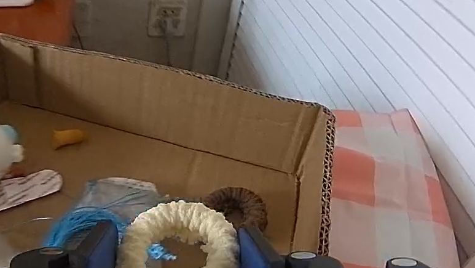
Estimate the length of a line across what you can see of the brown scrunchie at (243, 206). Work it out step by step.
True size ≈ 3.9 cm
Opposite edges: (217, 189), (266, 226)
Apparent size = √((266 - 217)² + (226 - 189)²) = 61 px
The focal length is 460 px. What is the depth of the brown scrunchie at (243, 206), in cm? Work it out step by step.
Distance from the camera = focal length · true size / apparent size = 460 · 3.9 / 61 = 29.4 cm
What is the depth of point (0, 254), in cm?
22.3
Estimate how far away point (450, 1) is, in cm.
35.4
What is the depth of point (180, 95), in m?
0.313
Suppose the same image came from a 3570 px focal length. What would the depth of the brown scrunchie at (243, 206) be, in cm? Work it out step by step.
Distance from the camera = focal length · true size / apparent size = 3570 · 3.9 / 61 = 228.2 cm
